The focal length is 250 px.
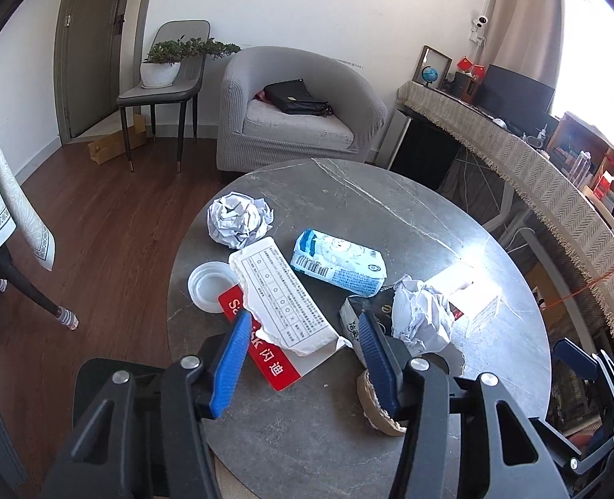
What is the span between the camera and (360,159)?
3.601 ft

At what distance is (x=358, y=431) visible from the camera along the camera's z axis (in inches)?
5.07

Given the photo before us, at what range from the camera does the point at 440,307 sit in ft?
0.488

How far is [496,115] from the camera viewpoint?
108.3 cm

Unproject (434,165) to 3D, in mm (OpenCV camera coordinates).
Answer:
(874, -574, 1494)

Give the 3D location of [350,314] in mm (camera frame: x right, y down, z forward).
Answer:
(31, 46, 173)

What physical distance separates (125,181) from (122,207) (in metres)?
0.234

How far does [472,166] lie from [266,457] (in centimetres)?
179.1

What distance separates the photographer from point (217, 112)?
1.357 metres

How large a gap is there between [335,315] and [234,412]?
104 millimetres

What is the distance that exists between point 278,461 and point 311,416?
0.121 ft

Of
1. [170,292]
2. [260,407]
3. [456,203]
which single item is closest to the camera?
[260,407]

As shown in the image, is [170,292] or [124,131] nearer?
[170,292]

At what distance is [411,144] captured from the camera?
1.391m

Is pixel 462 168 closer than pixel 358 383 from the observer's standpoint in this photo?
No

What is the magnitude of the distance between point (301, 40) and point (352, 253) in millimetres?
1518

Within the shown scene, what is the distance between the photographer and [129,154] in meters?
1.019

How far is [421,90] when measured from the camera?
3.931ft

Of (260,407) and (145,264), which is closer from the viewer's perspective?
(260,407)

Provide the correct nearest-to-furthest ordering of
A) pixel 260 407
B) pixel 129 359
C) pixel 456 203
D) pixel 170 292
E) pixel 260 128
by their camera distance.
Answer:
pixel 260 407 → pixel 170 292 → pixel 129 359 → pixel 260 128 → pixel 456 203

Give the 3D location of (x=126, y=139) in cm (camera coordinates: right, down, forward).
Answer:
(-93.5, -57.5, 95.8)

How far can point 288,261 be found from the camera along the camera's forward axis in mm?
217

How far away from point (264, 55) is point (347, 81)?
459mm
